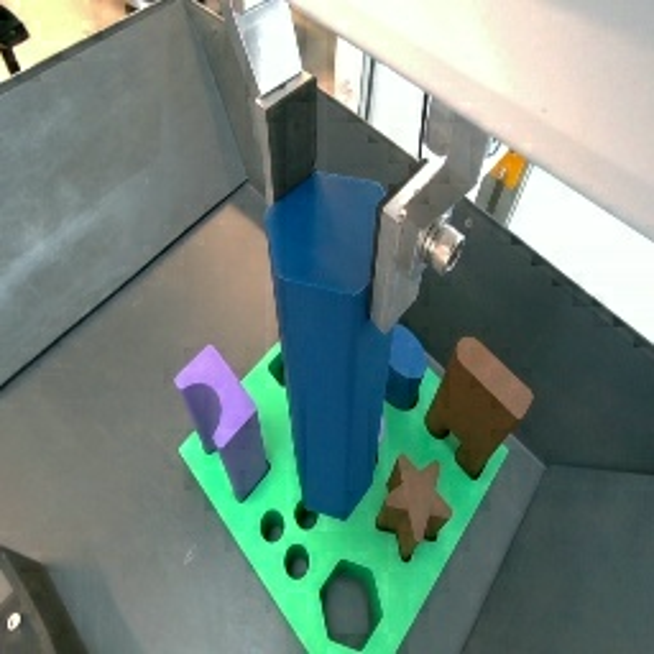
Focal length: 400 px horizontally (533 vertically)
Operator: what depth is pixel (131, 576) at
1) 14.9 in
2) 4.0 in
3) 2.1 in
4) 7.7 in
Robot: 1
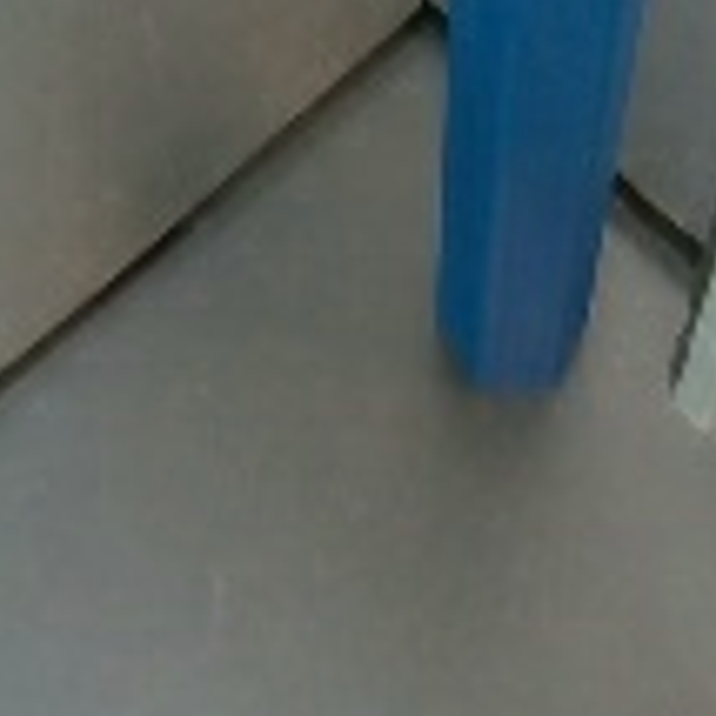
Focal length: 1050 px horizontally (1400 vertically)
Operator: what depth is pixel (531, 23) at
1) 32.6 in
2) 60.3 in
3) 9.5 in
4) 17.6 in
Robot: 3
